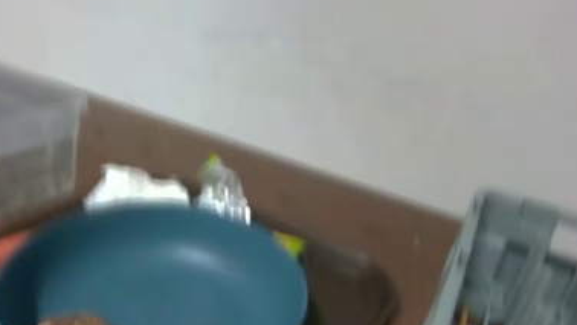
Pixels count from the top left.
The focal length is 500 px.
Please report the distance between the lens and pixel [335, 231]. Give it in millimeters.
The depth is 529 millimeters.
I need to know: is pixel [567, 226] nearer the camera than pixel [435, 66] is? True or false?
true
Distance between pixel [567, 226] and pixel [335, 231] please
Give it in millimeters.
It comes to 216 millimeters.
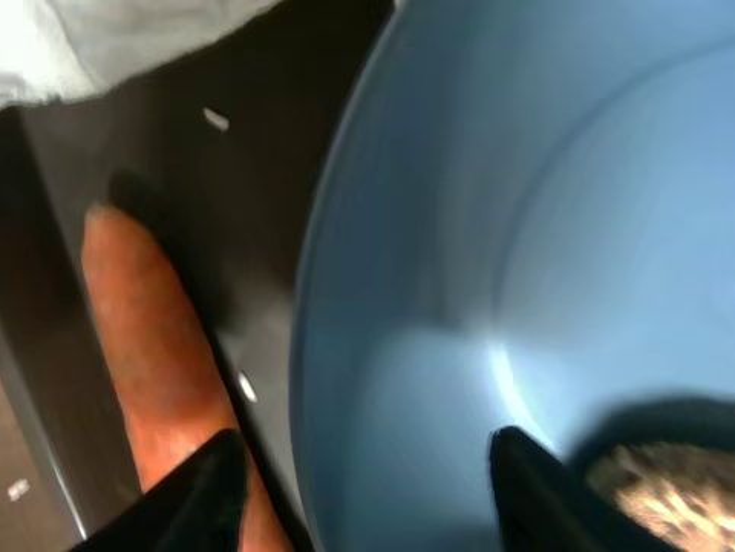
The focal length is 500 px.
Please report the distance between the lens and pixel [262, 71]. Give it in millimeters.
The depth is 103 millimeters.
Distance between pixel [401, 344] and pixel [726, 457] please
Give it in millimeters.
It comes to 85 millimeters.
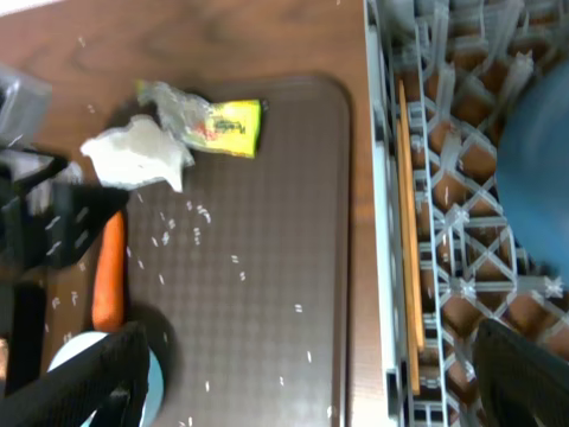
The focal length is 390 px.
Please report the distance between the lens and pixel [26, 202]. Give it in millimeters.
The depth is 258 millimeters.
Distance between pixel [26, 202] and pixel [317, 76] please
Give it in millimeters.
It comes to 286 millimeters.
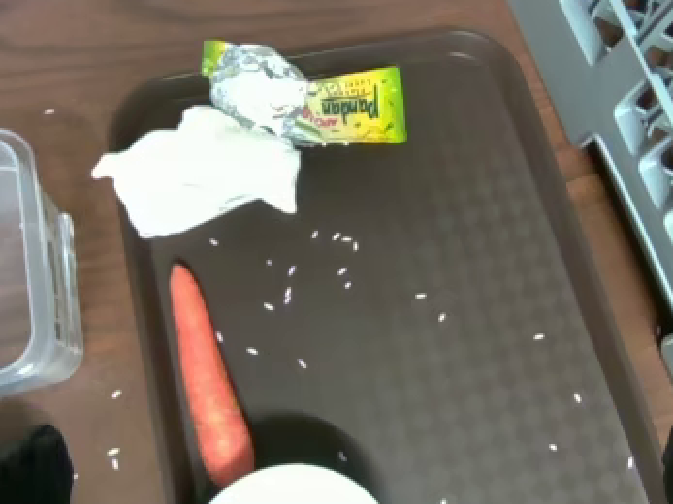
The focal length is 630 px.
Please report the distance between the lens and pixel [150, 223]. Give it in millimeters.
The depth is 407 millimeters.
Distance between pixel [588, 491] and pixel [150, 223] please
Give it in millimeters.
It comes to 326 millimeters.
